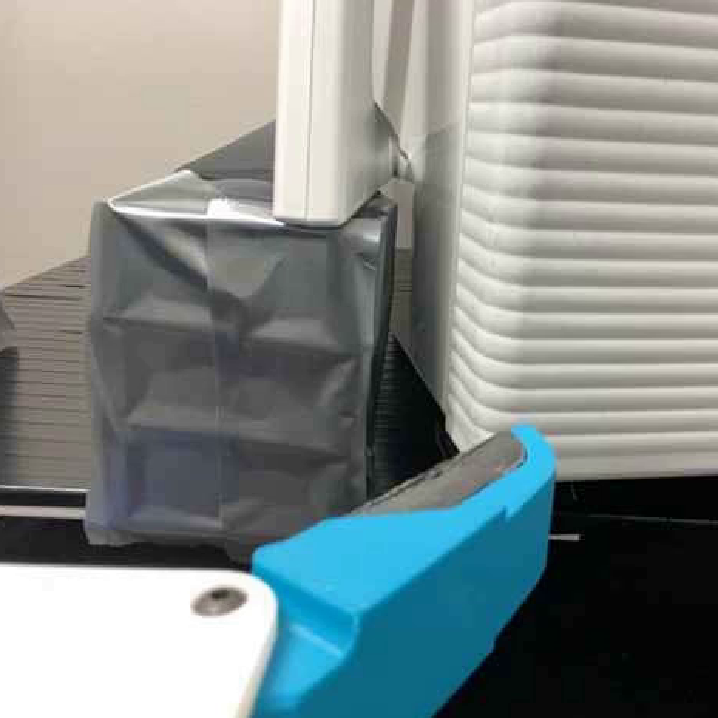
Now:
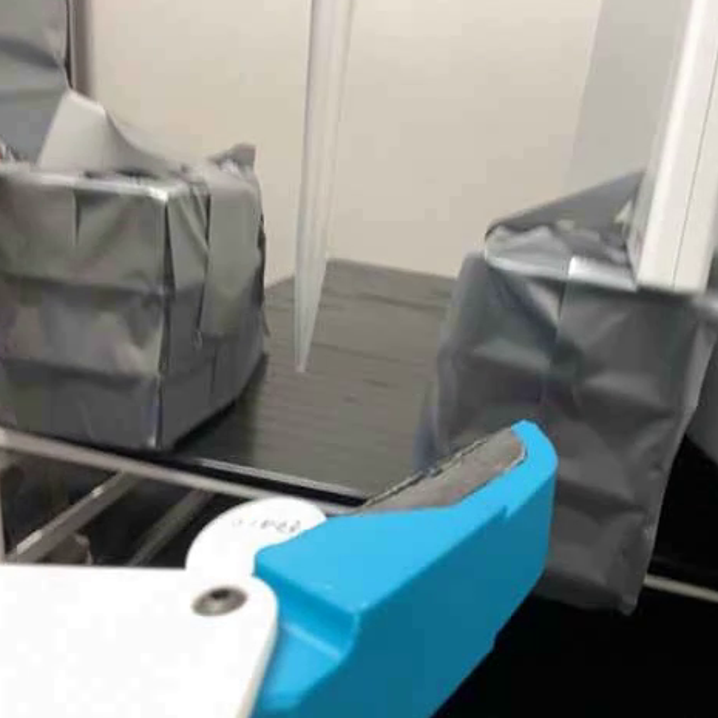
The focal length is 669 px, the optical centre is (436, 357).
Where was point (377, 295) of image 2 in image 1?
hidden
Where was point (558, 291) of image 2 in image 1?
[199, 236]
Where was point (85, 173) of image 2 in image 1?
out of view
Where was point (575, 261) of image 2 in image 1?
[215, 202]
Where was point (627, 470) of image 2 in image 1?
[320, 420]
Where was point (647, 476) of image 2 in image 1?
[341, 423]
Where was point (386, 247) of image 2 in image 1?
hidden
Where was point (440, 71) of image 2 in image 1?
[225, 22]
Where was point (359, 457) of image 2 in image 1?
[84, 449]
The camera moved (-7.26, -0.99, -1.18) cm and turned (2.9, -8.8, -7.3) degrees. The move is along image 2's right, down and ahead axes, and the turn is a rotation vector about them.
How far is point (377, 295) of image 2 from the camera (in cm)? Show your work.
Same point in image 1: hidden, so can't triangulate
Depth: about 65.4 cm
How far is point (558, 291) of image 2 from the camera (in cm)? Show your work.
Same point in image 1: (199, 236)
Lens distortion: small
Without the rotation = (199, 236) rotated by (-2.9, 8.8, 7.3) degrees = (325, 253)
Shift in x = 325 - 558 = -233 px
Pixels from centre = 325 - 436 = -111 px
Depth = (focal length * move right - pixels from centre * move ahead) / shift = (669 * (-7.26) - (-111) * (-1.18)) / (-233) = (-4856.94 - 130.98) / (-233) = -4987.92 / (-233) = 21.4 cm
